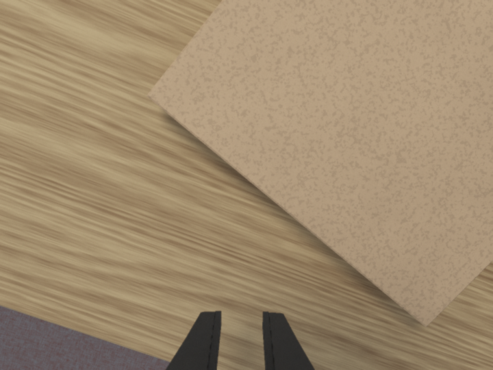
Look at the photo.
> Along the gripper's axis, how far is point (38, 17) ahead of the jaws, in mm?
71
> Along the gripper's axis, how far is point (197, 144) ahead of the jaws, in mm?
73
> Along the gripper's axis, how far is point (66, 140) ahead of the jaws, in mm?
71
